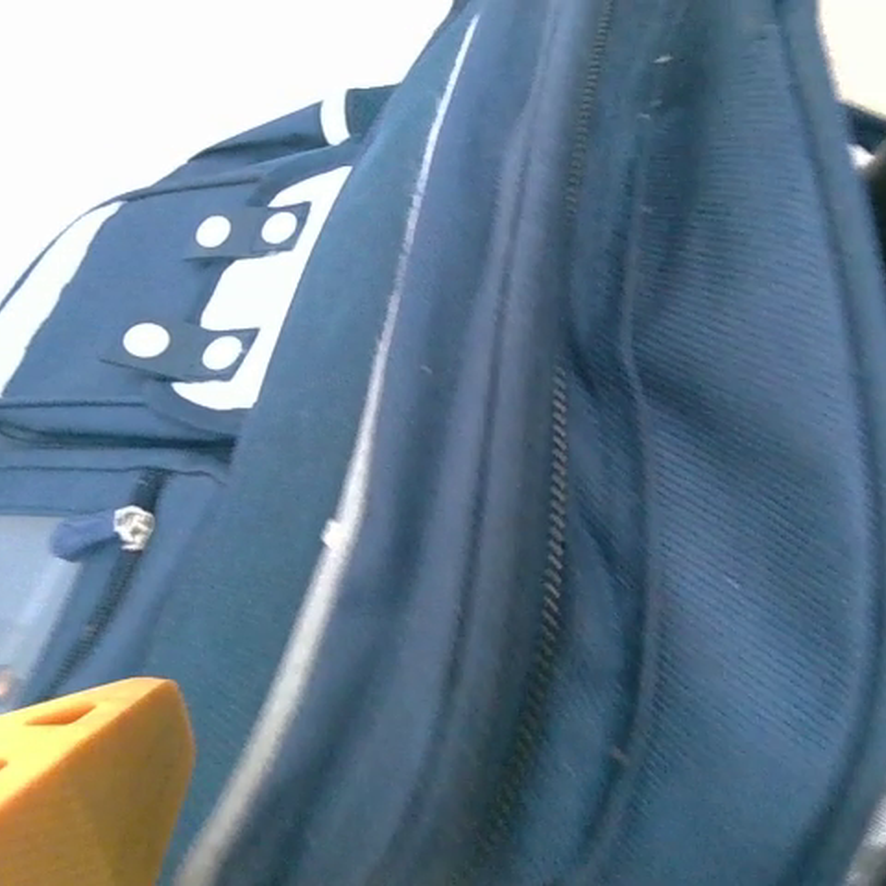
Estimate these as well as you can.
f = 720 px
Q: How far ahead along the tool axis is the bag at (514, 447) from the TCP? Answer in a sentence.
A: For the fingertips to be even with the bag at (514, 447), the arm must advance 0.8 in.
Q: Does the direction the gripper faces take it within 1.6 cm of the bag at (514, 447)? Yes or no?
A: no
